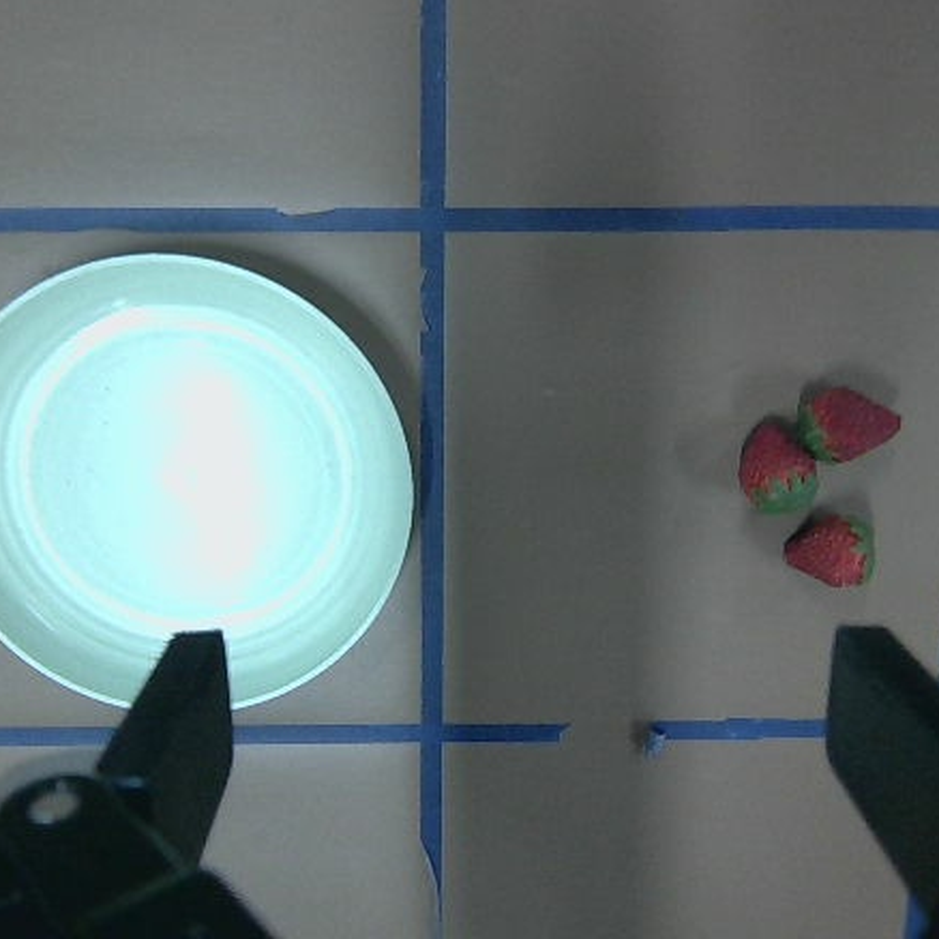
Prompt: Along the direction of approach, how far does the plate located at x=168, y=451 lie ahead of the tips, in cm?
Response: 26.1 cm.

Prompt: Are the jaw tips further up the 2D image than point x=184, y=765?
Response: Yes.

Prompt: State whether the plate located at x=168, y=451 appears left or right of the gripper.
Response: Left.

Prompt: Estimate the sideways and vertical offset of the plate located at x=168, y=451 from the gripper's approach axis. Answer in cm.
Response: Left 13.9 cm / down 2.9 cm.

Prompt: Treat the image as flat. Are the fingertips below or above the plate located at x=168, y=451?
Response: Below.

